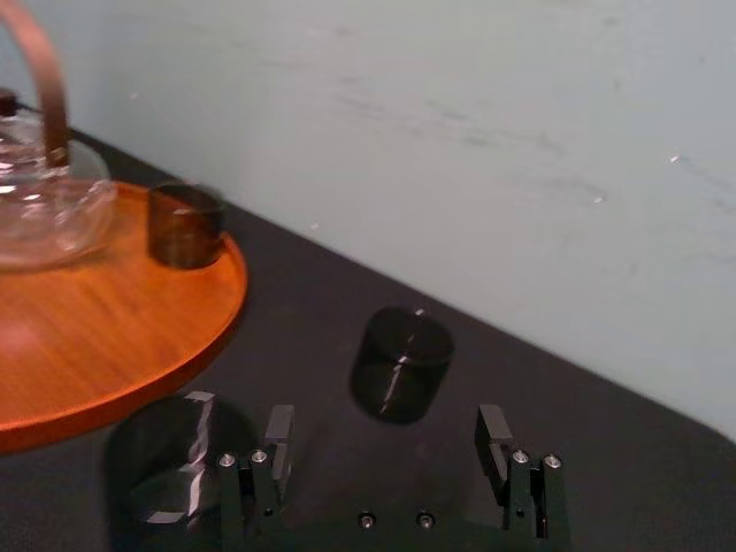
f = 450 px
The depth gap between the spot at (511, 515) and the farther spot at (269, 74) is 0.365 m.
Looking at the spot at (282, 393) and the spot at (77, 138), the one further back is the spot at (77, 138).
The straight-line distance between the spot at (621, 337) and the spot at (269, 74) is 0.468 m.
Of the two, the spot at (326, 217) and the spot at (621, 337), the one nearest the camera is the spot at (621, 337).
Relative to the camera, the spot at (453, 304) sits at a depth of 0.515 m.
